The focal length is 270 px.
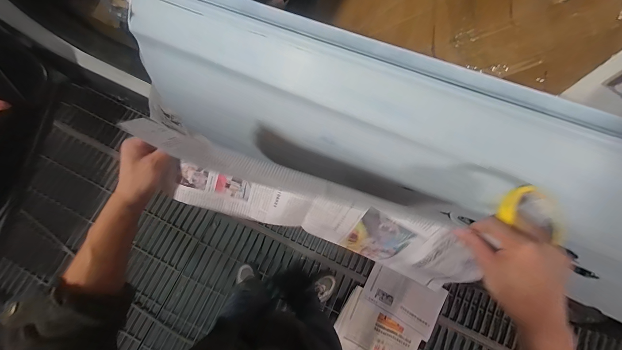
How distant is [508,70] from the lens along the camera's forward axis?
548 millimetres

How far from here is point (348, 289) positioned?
54.74 inches

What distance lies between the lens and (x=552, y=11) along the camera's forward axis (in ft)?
1.659

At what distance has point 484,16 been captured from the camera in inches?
23.02

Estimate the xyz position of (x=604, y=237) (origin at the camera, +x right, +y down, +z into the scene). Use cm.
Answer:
(47.7, 10.2, 43.8)

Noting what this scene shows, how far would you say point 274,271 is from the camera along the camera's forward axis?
1450 millimetres

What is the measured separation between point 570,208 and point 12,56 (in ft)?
5.833

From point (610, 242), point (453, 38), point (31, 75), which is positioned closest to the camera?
point (610, 242)

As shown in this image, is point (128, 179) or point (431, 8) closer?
point (128, 179)

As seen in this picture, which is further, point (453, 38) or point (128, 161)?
point (453, 38)

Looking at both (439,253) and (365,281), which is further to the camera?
(365,281)

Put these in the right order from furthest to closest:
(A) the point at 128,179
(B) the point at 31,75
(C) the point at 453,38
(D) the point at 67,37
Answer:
(D) the point at 67,37, (B) the point at 31,75, (C) the point at 453,38, (A) the point at 128,179

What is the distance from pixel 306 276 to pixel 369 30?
45.86 inches

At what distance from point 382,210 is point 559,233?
8.84 inches

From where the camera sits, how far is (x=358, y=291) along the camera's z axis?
137.1cm

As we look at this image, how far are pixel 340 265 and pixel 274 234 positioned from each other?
15.67 inches

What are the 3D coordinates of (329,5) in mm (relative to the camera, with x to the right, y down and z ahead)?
(63, -563, 902)

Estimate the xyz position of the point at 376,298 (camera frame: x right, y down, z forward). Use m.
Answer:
(0.329, 0.616, 1.352)

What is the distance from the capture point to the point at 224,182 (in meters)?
0.444

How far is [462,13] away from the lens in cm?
61.7

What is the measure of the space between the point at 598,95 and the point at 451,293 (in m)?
1.247

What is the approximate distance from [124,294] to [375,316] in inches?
47.46

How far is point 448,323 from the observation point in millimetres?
1338
